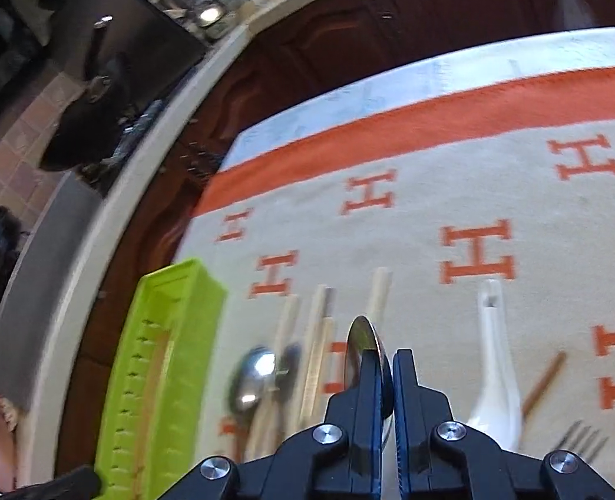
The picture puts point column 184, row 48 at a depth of 79.8cm.
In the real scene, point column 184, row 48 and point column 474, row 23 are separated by 71.1cm, point to point.
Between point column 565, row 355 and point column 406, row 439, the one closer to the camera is point column 406, row 439.
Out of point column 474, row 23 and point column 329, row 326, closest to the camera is point column 329, row 326.
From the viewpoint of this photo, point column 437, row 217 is 24.3cm away.
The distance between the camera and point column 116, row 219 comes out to 50.6cm.
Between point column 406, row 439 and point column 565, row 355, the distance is 12.8cm.
